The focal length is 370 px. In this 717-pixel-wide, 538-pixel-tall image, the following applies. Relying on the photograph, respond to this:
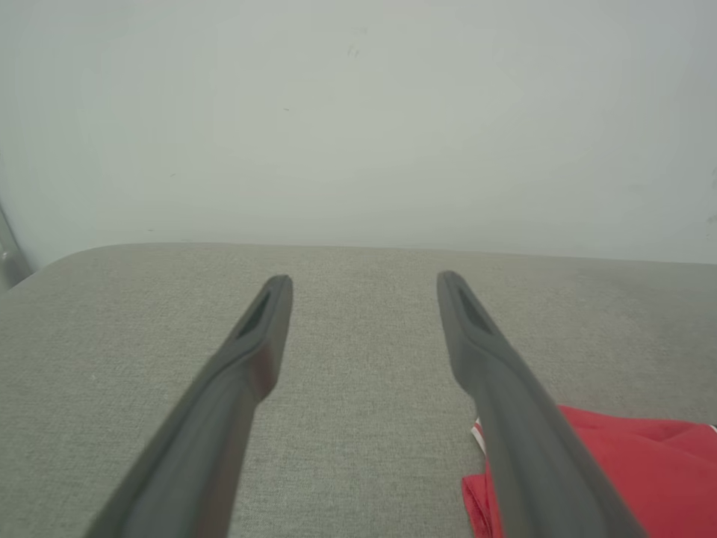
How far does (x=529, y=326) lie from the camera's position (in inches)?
14.38

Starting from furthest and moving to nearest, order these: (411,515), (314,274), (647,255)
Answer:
(647,255) → (314,274) → (411,515)

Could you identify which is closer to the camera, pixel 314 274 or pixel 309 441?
pixel 309 441

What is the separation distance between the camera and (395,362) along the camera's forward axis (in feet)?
1.06

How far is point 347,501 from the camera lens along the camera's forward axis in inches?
9.03

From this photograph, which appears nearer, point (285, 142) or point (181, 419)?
point (181, 419)

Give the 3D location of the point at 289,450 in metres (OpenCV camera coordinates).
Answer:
(-0.047, 0.123, 0.255)

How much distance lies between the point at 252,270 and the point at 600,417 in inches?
15.12

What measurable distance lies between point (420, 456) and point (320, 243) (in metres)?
0.53

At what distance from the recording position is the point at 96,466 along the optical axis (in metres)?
0.25

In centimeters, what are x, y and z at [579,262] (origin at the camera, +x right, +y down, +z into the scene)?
(31.9, -0.9, 50.9)

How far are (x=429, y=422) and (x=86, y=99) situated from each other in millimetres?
725

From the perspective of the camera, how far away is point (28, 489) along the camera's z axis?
233 millimetres

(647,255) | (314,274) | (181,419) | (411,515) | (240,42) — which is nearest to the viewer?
(181,419)

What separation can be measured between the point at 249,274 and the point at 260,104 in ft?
1.04

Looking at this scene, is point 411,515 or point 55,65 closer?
point 411,515

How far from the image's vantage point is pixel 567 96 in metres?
0.58

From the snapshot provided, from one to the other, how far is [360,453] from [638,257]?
0.77 m

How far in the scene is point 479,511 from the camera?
0.22 meters

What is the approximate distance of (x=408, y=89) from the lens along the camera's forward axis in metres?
0.58

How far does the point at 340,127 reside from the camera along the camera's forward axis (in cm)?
62.0

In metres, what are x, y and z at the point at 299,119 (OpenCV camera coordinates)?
(-0.098, -0.253, 0.616)

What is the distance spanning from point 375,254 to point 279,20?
0.38 meters
